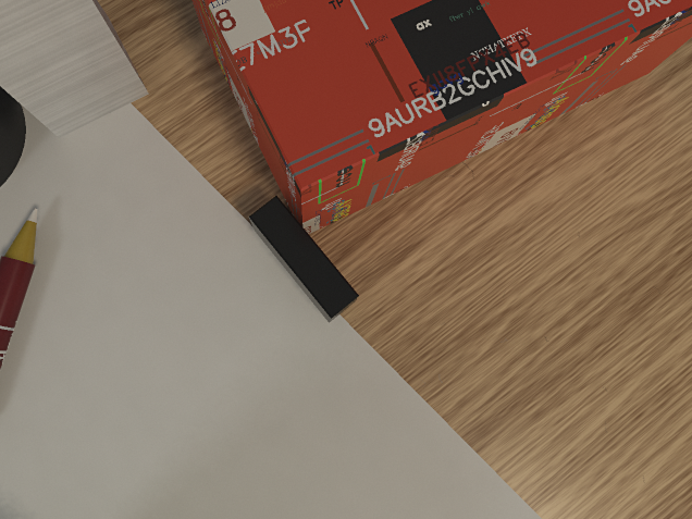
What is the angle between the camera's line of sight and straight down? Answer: around 10°
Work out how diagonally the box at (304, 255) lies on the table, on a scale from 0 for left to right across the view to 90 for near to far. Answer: around 51°
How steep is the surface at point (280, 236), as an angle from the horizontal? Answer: around 0°
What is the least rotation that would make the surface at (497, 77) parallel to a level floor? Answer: around 0°
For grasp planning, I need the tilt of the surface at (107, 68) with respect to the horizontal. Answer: around 90°
